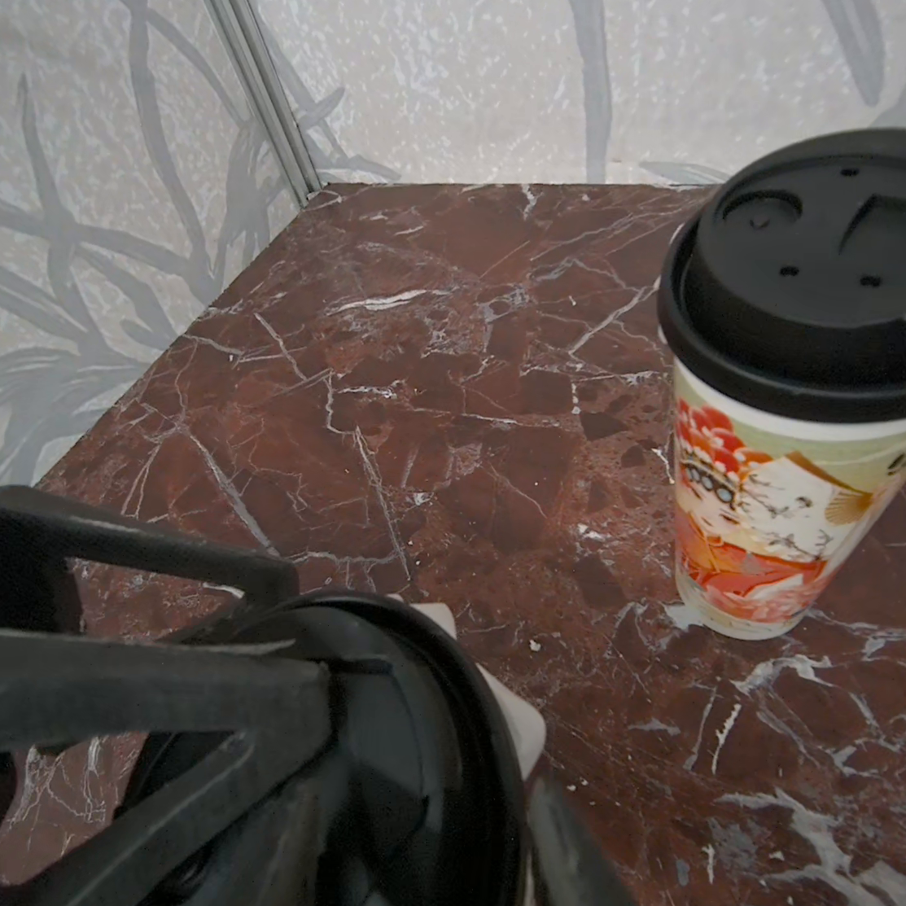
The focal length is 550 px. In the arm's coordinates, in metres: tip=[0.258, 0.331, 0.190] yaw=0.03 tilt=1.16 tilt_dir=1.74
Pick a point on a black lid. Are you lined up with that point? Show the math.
Black lid: pixel (864, 273)
Where the gripper would land if lowered straight down: (425, 806)
Offset right in the image ~ 0.112 m
Offset up in the image ~ 0.104 m
Image right, in the arm's axes = (cos(yaw), sin(yaw)) = (cos(0.03), sin(0.03)) = (1.000, 0.030)
Image up, in the arm's axes = (-sin(yaw), cos(yaw)) = (-0.030, 1.000)
Move = offset right * image right + offset up * image up = 0.112 * (1.000, 0.030) + 0.104 * (-0.030, 1.000) = (0.109, 0.107) m
New position = tip + move = (0.258, 0.331) + (0.109, 0.107) = (0.367, 0.438) m
Length of the move = sqrt(0.109**2 + 0.107**2) = 0.153 m
Lined up (within 0.02 m)? 0.153 >= 0.02, so no
